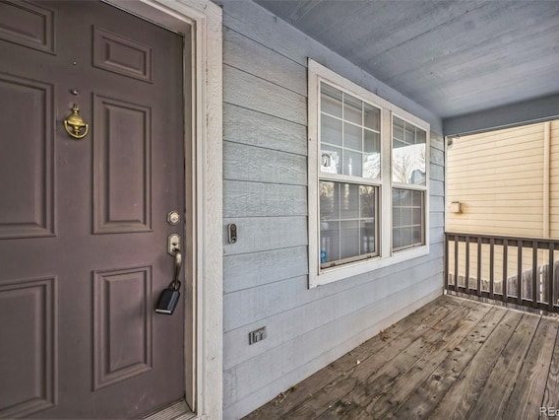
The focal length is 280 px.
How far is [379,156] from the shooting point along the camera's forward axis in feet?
8.54

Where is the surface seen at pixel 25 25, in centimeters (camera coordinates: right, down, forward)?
(-97, -70, 110)

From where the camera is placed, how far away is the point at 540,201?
4.19m

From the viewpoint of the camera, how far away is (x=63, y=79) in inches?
45.7

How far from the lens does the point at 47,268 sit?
113 cm

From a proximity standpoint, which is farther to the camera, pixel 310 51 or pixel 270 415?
pixel 310 51

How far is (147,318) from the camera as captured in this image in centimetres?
137

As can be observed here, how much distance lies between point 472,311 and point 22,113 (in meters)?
4.07

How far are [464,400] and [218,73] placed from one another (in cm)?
238

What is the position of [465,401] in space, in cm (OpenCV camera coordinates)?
(114, 117, 168)

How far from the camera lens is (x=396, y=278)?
112 inches

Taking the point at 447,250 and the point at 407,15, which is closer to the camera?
the point at 407,15

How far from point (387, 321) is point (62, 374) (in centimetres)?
252

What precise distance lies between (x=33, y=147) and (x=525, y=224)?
19.3 feet

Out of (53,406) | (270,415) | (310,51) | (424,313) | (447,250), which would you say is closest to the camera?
(53,406)

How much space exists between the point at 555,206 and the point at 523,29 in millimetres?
3569

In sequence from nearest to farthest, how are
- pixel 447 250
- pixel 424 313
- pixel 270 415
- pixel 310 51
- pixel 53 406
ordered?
pixel 53 406, pixel 270 415, pixel 310 51, pixel 424 313, pixel 447 250

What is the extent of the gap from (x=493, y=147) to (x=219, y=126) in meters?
5.30

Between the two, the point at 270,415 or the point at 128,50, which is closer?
the point at 128,50

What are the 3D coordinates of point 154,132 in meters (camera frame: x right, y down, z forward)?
(-0.61, -0.37, 1.38)

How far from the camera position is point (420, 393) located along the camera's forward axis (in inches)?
69.2

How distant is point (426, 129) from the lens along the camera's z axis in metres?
3.28

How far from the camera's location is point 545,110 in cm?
289
